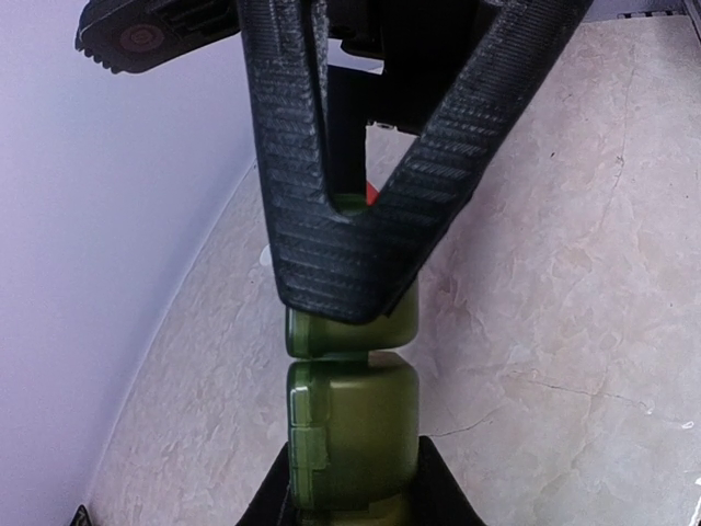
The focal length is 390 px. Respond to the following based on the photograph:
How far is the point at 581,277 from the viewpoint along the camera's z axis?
233 millimetres

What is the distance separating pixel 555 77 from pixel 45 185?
0.711 metres

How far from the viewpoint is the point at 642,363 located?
180mm

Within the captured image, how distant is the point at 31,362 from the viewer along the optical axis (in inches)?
18.17

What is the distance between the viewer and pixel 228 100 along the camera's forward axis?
67.8cm

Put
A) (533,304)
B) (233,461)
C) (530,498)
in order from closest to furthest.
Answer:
(530,498), (533,304), (233,461)

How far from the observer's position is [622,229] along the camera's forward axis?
0.743 ft

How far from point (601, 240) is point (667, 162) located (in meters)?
0.091

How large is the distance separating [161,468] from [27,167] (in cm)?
48.8

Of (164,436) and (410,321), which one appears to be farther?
(164,436)

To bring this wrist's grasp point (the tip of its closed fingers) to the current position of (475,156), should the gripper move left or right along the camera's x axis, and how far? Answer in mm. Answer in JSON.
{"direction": "right", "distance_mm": 16}

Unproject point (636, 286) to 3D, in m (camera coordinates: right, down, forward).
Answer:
(0.184, 0.015, 0.203)

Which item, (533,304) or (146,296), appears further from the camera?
(146,296)

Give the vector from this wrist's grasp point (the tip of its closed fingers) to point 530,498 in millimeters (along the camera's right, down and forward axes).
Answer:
(104, 87, 88)

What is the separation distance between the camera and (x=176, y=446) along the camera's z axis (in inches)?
16.01

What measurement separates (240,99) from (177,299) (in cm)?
40.2

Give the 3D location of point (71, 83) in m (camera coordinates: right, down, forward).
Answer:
(-0.458, -0.294, 0.469)

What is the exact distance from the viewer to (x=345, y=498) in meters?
0.065

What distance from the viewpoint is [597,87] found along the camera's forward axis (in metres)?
0.296

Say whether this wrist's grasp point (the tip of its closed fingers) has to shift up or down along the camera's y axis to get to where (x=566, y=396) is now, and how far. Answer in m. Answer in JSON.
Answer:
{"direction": "down", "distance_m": 0.030}

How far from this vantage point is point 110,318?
1.844ft

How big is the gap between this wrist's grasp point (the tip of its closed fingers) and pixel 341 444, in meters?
0.035

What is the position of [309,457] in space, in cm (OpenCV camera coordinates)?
(-0.8, 3.5, 6.4)

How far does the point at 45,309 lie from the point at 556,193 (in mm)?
696

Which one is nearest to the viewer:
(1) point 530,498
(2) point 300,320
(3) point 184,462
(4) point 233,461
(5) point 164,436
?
(2) point 300,320

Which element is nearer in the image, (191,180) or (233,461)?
(233,461)

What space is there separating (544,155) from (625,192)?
86 mm
